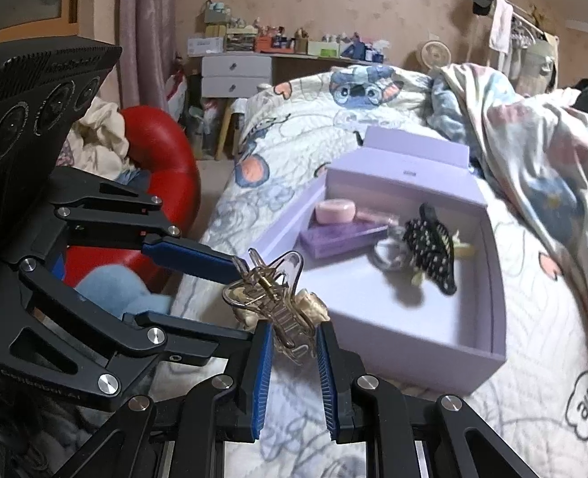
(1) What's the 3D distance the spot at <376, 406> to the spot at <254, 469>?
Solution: About 146 mm
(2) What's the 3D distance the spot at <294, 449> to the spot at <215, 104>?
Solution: About 1698 mm
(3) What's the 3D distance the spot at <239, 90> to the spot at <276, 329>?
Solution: About 1581 mm
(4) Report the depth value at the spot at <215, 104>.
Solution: About 1477 mm
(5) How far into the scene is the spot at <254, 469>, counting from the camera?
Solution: About 141 mm
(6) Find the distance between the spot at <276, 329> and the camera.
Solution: About 132 mm
